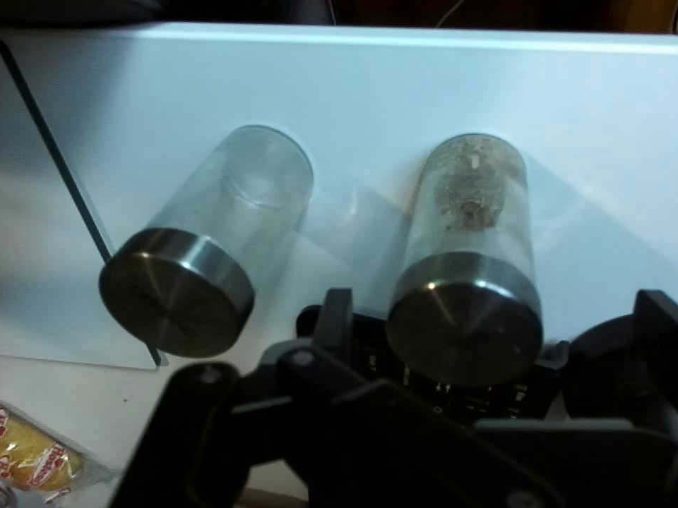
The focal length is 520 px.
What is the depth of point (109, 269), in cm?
15.3
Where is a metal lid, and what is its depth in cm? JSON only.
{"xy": [175, 286], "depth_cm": 15.2}
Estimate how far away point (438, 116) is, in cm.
20.1
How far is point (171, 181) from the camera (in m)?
0.24
